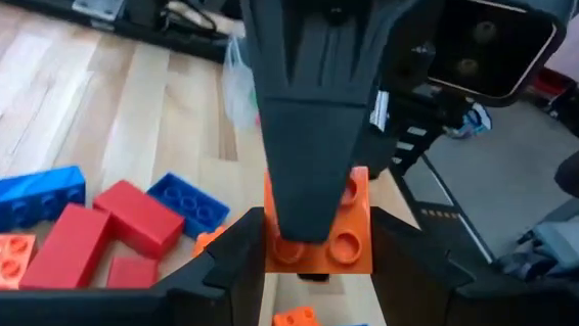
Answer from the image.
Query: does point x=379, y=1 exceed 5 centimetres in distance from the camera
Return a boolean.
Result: True
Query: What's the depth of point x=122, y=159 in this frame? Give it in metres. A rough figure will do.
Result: 0.31
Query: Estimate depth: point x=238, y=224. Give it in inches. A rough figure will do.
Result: 4
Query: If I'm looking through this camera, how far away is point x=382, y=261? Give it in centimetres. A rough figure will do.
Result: 9
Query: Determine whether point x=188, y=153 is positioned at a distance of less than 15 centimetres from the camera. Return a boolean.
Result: False
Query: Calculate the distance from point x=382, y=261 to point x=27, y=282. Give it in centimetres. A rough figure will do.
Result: 20
